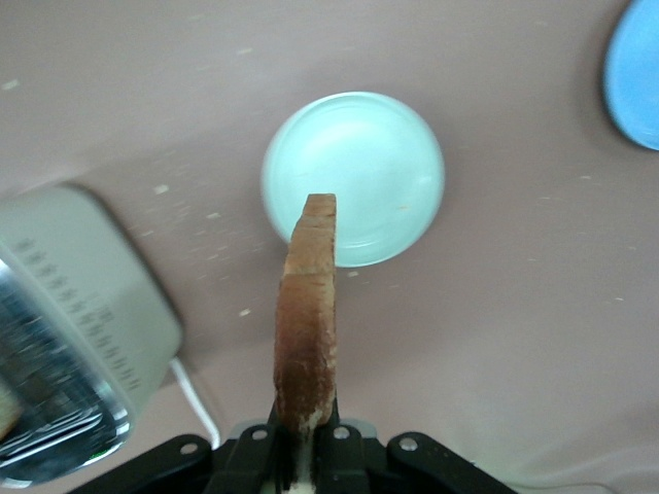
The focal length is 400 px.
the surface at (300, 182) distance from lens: 18.1 inches
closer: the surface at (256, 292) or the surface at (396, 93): the surface at (396, 93)
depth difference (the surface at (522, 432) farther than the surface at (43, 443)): 10.5 inches
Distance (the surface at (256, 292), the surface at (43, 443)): 10.1 inches
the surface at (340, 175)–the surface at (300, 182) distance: 1.9 inches
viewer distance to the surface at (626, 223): 20.1 inches
